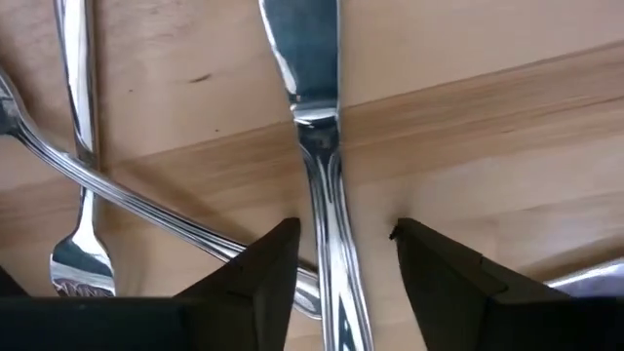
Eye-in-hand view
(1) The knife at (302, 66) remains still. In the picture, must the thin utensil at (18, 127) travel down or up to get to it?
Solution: Up.
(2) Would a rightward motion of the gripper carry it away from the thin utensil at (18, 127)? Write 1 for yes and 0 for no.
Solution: 1
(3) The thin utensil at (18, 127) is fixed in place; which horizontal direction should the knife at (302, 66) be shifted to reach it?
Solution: Left.
